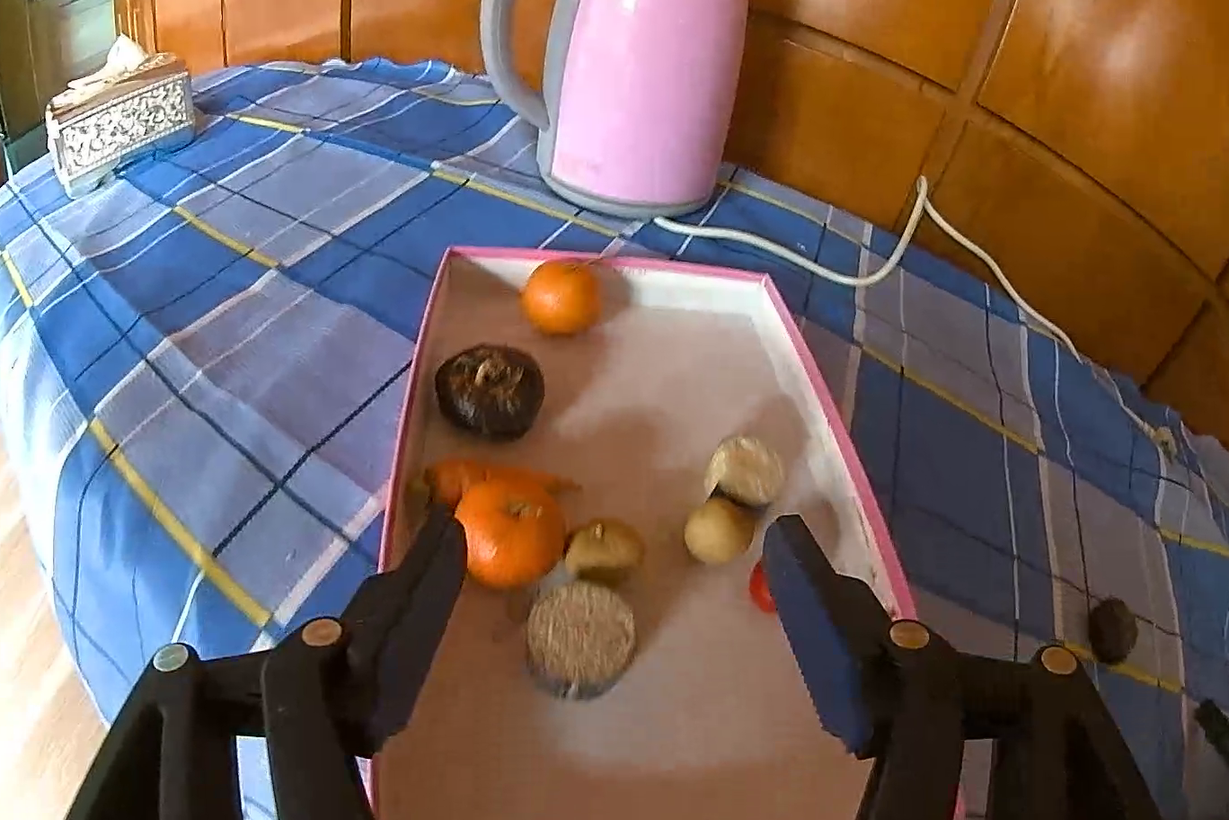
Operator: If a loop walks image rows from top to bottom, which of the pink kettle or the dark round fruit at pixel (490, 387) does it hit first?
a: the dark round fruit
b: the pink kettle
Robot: b
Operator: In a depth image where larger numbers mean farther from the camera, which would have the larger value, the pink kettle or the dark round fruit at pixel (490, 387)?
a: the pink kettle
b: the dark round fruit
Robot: a
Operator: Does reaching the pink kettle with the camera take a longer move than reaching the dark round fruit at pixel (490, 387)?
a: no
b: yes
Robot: b
